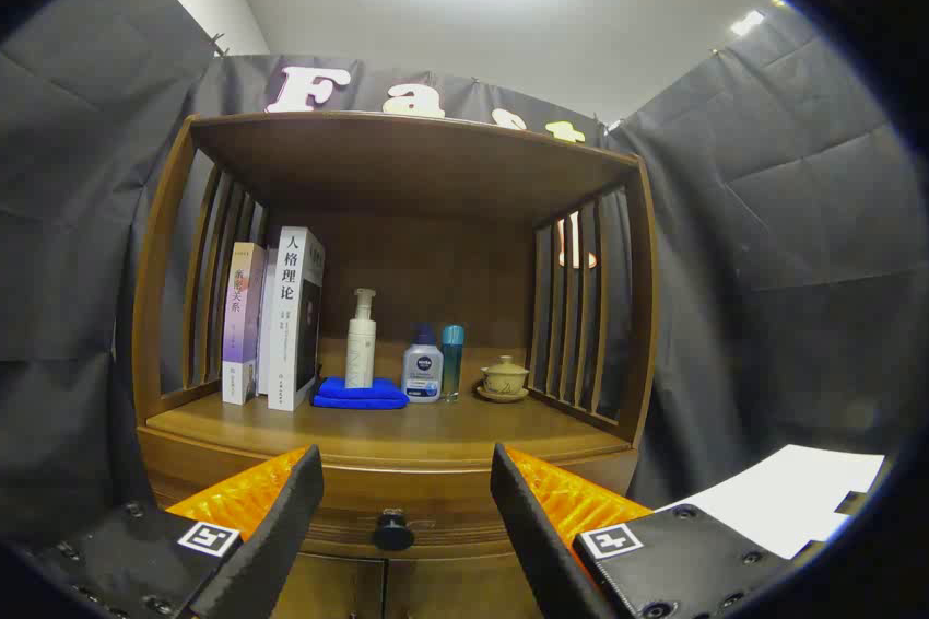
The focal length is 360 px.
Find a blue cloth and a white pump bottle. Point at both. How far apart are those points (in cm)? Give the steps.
Blue cloth: at (383, 397), depth ≈ 48.7 cm
White pump bottle: at (359, 326), depth ≈ 55.3 cm
Offset across the image ≈ 11.9 cm
Depth offset = 55.3 - 48.7 = 6.6 cm
Straight-line distance = √(offset across the image² + depth offset²) = √(11.9² + 6.6²) = 13.6 cm
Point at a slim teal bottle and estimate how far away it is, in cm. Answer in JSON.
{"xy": [450, 340], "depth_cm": 56.2}
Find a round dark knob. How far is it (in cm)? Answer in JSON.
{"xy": [392, 537], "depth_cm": 25.1}
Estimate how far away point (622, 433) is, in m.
0.346
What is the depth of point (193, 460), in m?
0.269
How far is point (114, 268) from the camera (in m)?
0.655
